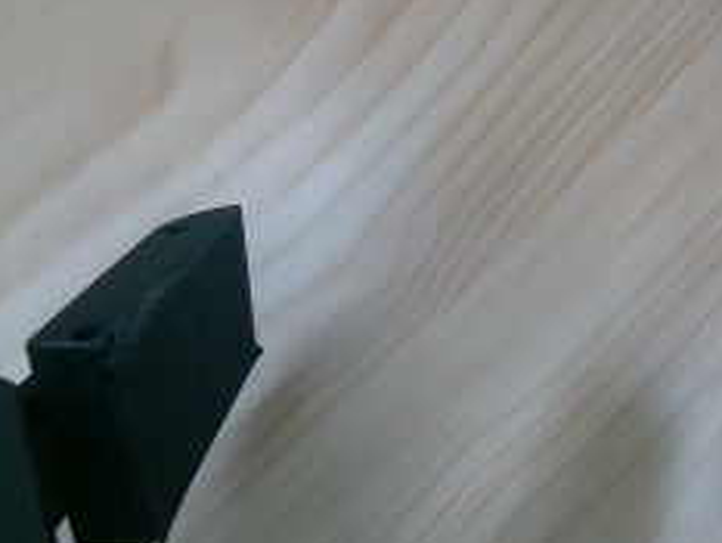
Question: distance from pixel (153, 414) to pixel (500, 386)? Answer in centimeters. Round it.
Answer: Close to 6 cm.

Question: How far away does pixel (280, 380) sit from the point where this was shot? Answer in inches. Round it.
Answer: Its depth is about 5 in.

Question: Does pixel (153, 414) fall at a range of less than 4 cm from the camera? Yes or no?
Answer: No.

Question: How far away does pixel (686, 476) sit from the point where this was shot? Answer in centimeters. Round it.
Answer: About 11 cm from the camera.

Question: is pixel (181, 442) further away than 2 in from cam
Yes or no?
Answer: Yes.

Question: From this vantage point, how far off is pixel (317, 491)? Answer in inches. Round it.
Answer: I'd say 4 in.

